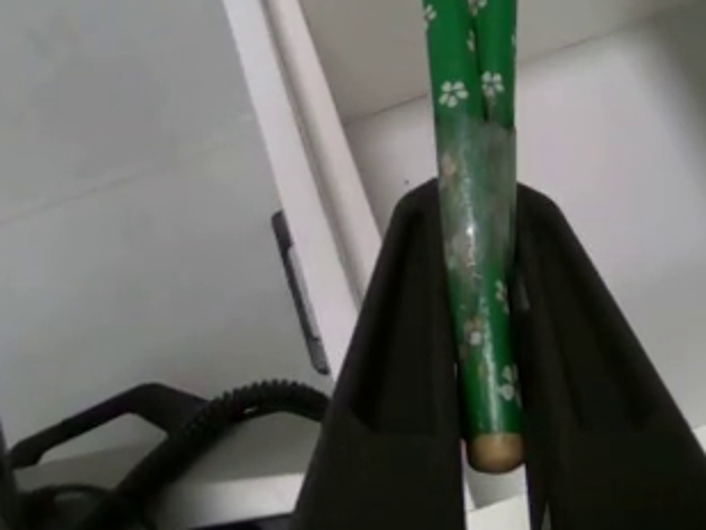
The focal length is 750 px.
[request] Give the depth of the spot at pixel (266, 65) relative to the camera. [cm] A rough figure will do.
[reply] Roughly 37 centimetres.
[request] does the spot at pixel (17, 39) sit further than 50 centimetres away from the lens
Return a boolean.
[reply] True
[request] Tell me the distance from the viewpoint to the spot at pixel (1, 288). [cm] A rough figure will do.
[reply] Roughly 101 centimetres.
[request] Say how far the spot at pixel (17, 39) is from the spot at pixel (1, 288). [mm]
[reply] Roughly 407 millimetres.
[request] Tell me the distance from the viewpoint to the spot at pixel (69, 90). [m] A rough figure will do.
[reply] Roughly 1.10 metres.
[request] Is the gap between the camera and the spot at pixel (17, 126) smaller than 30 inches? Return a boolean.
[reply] False
